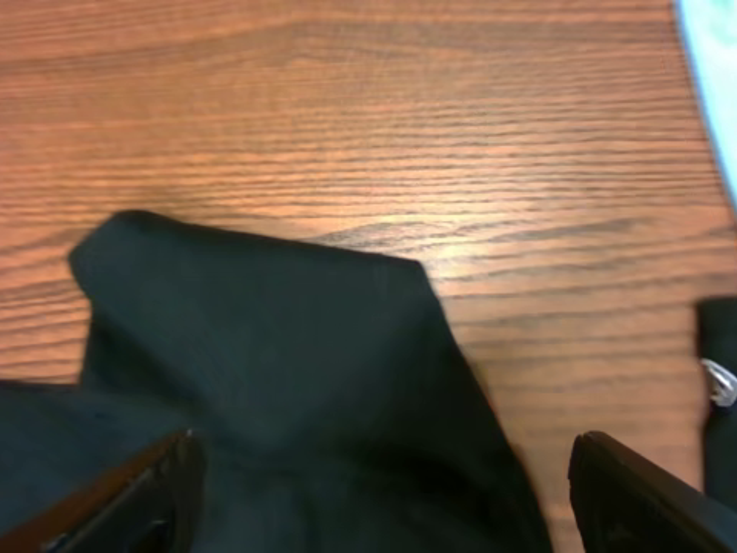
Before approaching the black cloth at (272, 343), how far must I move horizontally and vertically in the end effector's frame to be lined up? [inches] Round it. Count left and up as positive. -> 2, -2
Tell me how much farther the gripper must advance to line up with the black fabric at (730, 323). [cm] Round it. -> 10
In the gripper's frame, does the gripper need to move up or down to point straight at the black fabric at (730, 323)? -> down
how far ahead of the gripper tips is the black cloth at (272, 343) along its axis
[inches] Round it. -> 5
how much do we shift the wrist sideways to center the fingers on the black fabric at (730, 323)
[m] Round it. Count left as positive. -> -0.14
